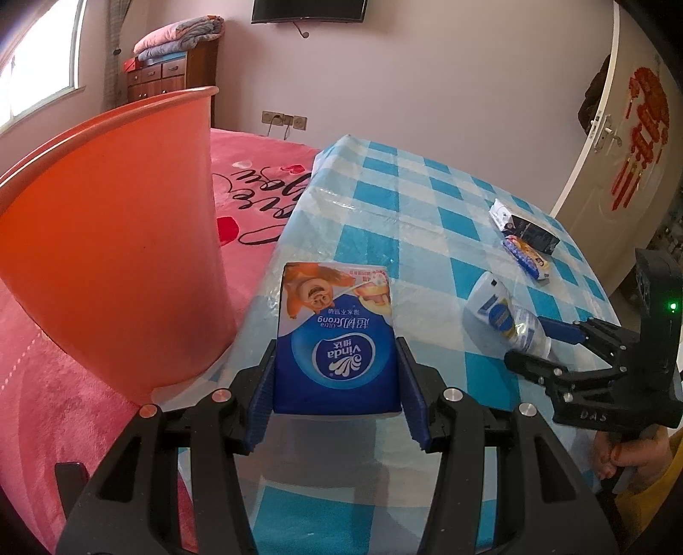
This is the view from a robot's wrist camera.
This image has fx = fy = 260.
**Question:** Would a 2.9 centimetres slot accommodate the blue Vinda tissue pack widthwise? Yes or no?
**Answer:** No.

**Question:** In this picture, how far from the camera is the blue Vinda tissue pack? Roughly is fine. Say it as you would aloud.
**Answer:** Eleven centimetres.

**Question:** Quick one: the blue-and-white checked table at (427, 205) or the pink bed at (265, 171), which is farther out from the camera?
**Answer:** The pink bed.

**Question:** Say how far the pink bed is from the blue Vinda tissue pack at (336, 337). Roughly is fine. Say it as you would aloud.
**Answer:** Fifty-four centimetres.

